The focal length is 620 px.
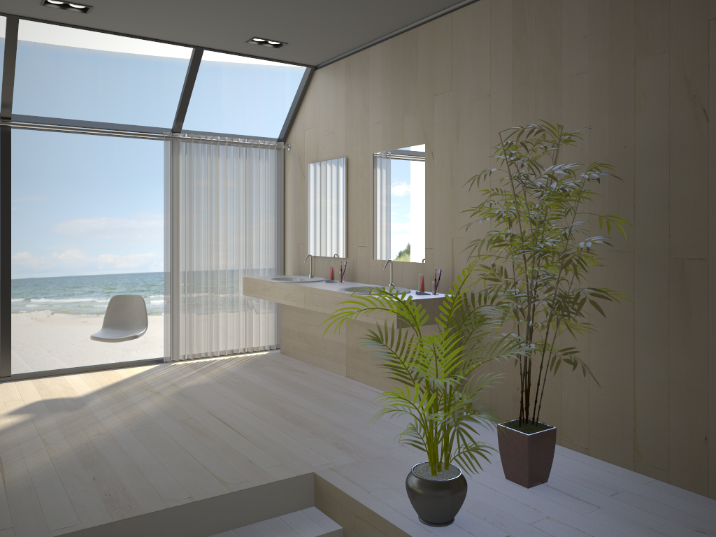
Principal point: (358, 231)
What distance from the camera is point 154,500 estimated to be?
2787 millimetres

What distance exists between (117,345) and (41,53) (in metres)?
7.06

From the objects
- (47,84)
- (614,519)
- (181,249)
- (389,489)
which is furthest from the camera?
(47,84)

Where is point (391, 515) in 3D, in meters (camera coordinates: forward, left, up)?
(2.64, -0.14, -1.21)

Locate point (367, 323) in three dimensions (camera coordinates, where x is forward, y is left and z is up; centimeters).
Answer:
(487, -7, -72)

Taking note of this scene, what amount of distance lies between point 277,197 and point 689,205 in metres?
4.08

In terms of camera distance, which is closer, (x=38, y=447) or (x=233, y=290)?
(x=38, y=447)

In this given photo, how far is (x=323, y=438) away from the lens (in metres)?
3.63

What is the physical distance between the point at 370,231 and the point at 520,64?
74.0 inches

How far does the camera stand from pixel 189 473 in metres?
3.10

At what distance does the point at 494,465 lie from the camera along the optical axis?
10.5ft

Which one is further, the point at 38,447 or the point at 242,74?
the point at 242,74

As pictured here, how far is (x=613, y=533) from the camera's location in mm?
2487

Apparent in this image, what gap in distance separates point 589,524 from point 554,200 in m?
1.37

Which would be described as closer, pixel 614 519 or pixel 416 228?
pixel 614 519

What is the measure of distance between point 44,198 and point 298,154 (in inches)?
418

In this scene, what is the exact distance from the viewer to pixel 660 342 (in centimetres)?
302

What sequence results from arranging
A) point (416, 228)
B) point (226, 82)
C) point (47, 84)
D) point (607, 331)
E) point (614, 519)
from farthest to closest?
point (226, 82) → point (47, 84) → point (416, 228) → point (607, 331) → point (614, 519)

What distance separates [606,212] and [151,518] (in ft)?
8.68

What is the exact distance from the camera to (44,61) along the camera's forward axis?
14.3 m

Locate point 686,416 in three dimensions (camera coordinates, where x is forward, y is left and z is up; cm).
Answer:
(291, -155, -87)

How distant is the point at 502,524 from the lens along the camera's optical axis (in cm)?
257

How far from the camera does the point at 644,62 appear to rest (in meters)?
3.09
